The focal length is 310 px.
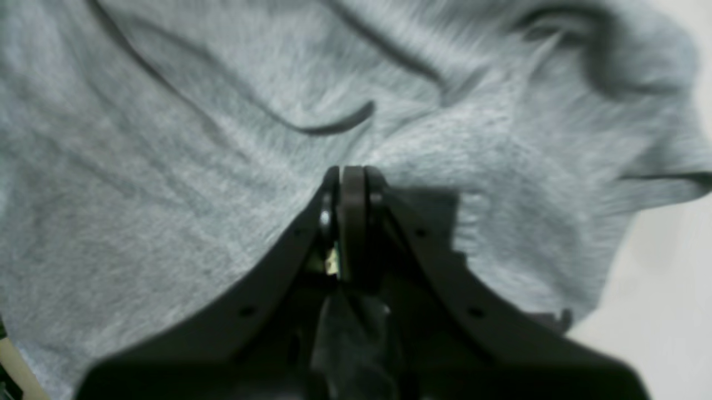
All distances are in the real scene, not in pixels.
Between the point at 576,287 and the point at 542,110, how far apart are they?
9.6 centimetres

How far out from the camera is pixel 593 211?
15.7 centimetres

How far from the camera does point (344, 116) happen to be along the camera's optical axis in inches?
6.61

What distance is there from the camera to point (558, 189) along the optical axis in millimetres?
158

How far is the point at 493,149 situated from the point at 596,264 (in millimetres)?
83

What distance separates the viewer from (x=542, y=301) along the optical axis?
16.3 cm

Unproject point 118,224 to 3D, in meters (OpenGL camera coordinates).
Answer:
(-0.154, -0.016, -0.195)

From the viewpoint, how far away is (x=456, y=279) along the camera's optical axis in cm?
6.7

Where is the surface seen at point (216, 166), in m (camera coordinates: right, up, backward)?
(-0.083, 0.020, -0.180)

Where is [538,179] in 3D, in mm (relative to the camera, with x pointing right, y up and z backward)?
(94, 11, -158)

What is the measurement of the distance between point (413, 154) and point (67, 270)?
240mm

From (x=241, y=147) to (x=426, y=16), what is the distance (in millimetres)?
121

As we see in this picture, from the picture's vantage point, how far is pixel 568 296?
6.41 inches

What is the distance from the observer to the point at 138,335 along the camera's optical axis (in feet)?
0.665

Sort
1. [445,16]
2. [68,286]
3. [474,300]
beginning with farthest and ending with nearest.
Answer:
[68,286] → [445,16] → [474,300]

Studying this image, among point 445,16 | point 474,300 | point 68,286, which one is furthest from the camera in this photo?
point 68,286

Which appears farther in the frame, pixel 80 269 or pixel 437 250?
pixel 80 269

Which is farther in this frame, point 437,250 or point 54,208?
point 54,208

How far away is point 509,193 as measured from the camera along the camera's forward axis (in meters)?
0.158

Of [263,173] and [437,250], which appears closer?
[437,250]

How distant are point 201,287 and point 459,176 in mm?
171

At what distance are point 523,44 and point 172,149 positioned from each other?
0.202 m

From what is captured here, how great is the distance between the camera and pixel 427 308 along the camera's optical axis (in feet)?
0.222
